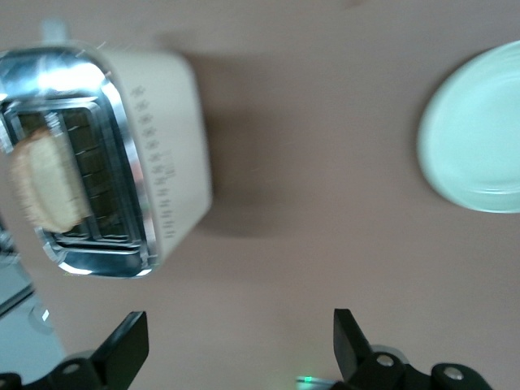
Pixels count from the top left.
Would the toaster appear on the right or left if this photo were shown mirrored? right
Swinging the camera right or left would put the toaster closer to the centre of view. Which is it? left
Is the horizontal gap from the pale mint-green plate at (x=468, y=141) to the right edge bigger than half the image width? no
